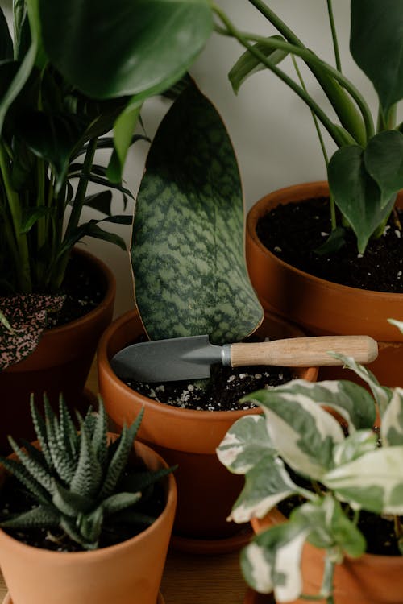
Q: Could you tell me the width of the potted plant at <191, 304>?
A: The real-world width of the potted plant at <191, 304> is close to 0.152 meters.
Q: Along the viewing direction, how far away is the terracotta pot at <182, 440>?
A: Looking through the camera, the terracotta pot at <182, 440> is about 0.866 meters away.
Q: How long is the potted plant at <191, 304>, as best you can tell?
A: Based on the photo, the length of the potted plant at <191, 304> is estimated at 0.364 meters.
Q: How much length does the trowel have?
A: At full length, the trowel measures close to 0.213 meters.
